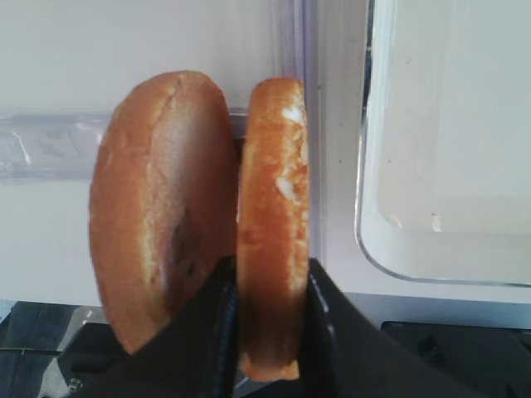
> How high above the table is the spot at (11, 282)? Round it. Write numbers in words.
zero centimetres
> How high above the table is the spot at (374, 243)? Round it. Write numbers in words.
two centimetres
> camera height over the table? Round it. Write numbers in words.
seventeen centimetres
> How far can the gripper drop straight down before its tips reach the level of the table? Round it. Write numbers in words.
eight centimetres
